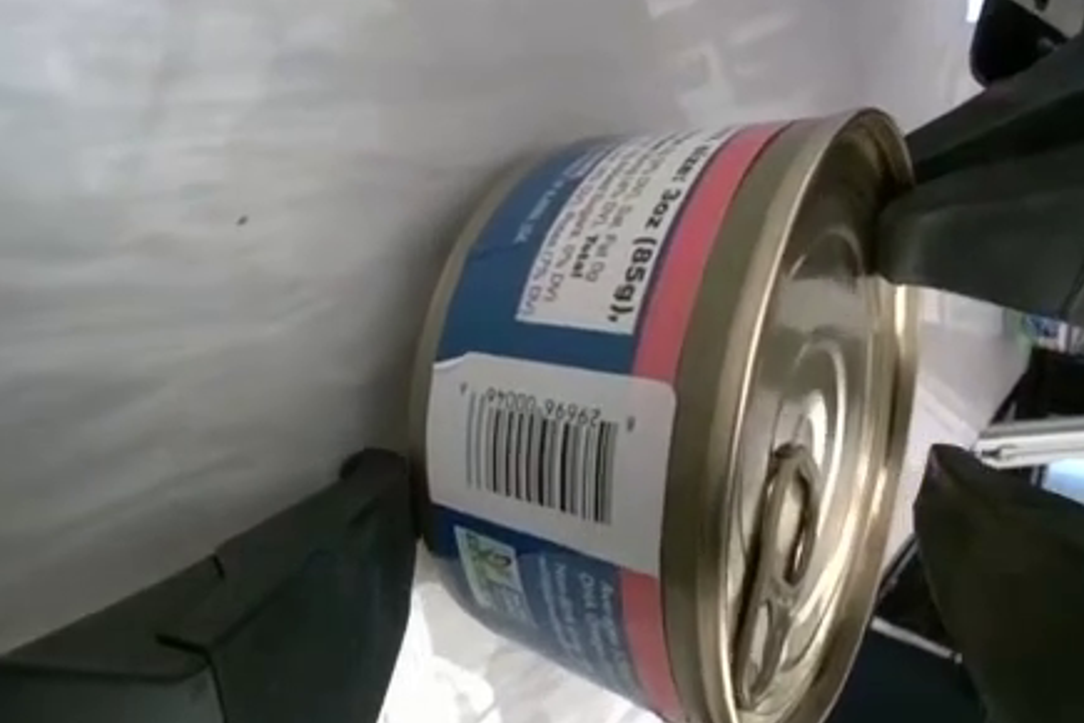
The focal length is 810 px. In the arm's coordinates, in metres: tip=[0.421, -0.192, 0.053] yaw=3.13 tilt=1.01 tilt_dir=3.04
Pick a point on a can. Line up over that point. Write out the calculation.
Can: at (664, 382)
Going straight down, the gripper lands at: (503, 436)
Error right in the image ≈ -0.016 m (as if seen from straight overhead; perspective puts the point's pixel right of the landing spot)
Error up in the image ≈ 0.026 m
Image right, in the arm's axes = (cos(yaw), sin(yaw)) = (cos(3.13), sin(3.13)) = (-1.000, 0.012)
Image up, in the arm's axes = (-sin(yaw), cos(yaw)) = (-0.012, -1.000)
Move = error right · image right + error up · image up = -0.016 · (-1.000, 0.012) + 0.026 · (-0.012, -1.000) = (0.016, -0.026) m
Target = tip + move = (0.421, -0.192) + (0.016, -0.026) = (0.437, -0.218) m
Distance to move = √(0.016² + (-0.026)²) = 0.031 m
Lined up before moving (within 0.02 m)? 0.031 ≥ 0.02, so no
